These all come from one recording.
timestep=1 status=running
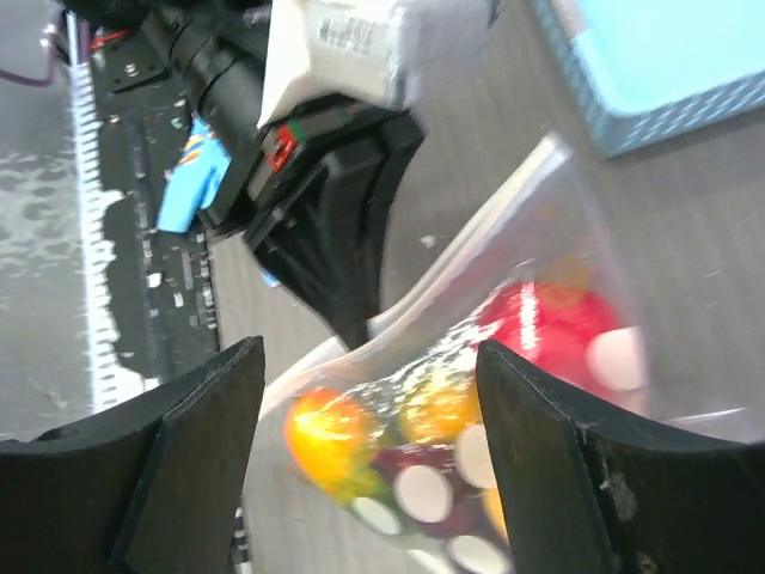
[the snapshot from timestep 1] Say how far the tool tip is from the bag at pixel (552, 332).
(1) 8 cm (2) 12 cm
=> (2)
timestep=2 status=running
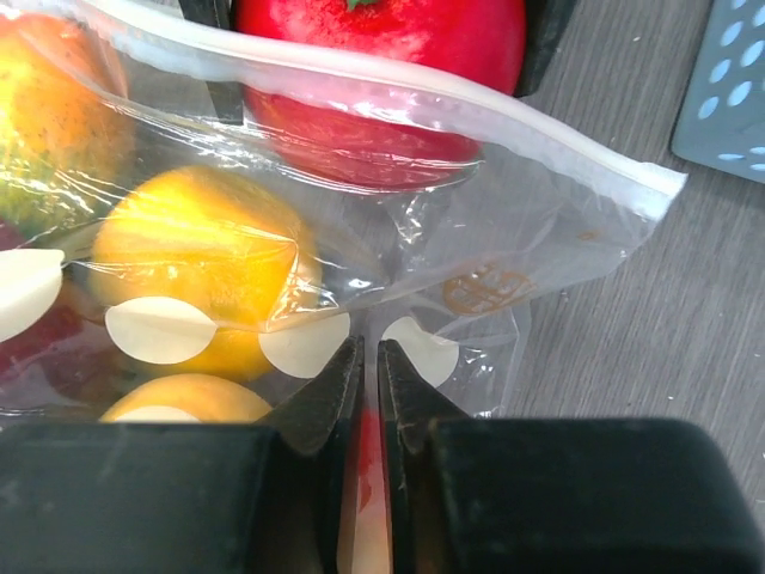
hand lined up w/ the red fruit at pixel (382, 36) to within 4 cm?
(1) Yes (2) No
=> (2)
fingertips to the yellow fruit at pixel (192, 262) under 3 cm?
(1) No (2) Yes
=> (1)
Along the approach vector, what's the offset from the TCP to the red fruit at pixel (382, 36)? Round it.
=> 3 cm
